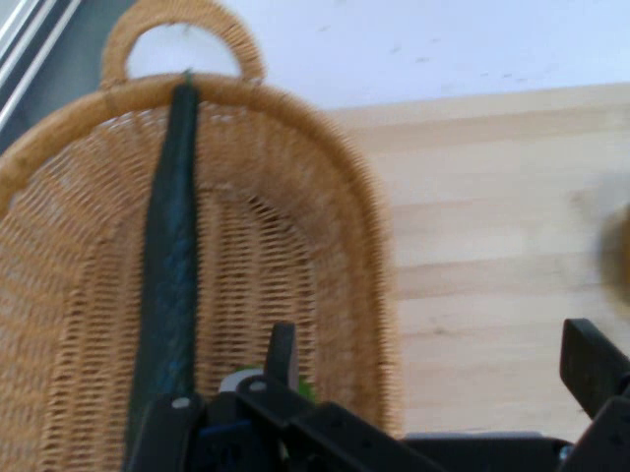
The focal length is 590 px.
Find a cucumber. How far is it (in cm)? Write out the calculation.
Pixel: (169, 276)
Endpoints: (143, 271), (198, 276)
Size in the image = √((198 − 143)² + (276 − 271)²) = 55 px
Real size ≈ 3.2 cm
Distance = focal length × real size ÷ size in the image = 590 × 3.2 ÷ 55 = 34.3 cm
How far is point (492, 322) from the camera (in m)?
0.404
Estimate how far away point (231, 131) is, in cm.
41.6
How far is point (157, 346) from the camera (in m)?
0.340
